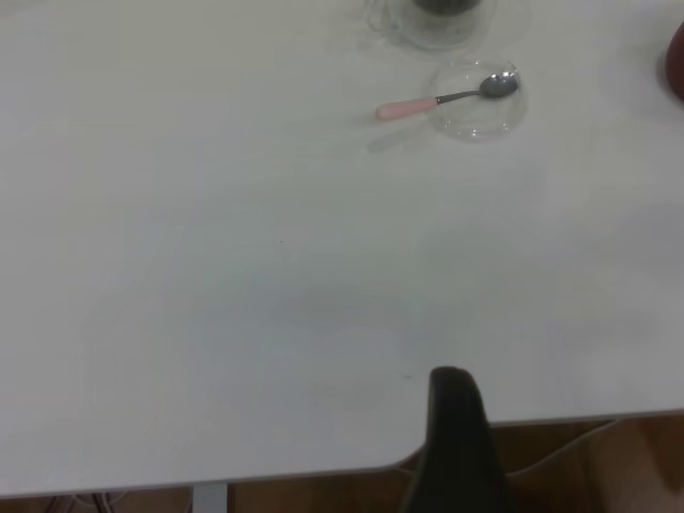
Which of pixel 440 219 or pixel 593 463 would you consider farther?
pixel 593 463

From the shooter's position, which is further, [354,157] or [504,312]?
[354,157]

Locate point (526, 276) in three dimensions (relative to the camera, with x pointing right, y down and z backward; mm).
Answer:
(135, 9, -501)

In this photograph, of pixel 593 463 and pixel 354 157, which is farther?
pixel 593 463

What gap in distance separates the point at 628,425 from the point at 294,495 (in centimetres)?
68.8

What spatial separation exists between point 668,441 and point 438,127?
1.06 metres

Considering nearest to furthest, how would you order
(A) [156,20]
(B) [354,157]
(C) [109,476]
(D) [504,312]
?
(C) [109,476] < (D) [504,312] < (B) [354,157] < (A) [156,20]

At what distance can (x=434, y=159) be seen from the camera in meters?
0.55

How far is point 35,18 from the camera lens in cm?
62.1

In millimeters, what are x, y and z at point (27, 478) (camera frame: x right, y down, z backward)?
(-214, 143, -440)

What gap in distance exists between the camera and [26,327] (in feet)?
1.59

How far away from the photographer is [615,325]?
48.3 cm

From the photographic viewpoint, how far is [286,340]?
48.0cm

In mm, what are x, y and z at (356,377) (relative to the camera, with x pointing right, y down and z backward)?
(5, 81, -467)

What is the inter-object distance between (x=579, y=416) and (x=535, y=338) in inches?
2.40

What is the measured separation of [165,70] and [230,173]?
130mm

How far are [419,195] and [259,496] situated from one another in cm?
92.7

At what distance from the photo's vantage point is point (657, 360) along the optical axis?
471 millimetres

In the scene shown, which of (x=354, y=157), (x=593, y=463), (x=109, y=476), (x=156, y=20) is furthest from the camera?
(x=593, y=463)

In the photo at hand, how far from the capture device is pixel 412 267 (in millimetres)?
505

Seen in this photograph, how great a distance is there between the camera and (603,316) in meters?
0.49

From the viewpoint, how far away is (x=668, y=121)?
0.56m

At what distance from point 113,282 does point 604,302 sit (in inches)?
14.55
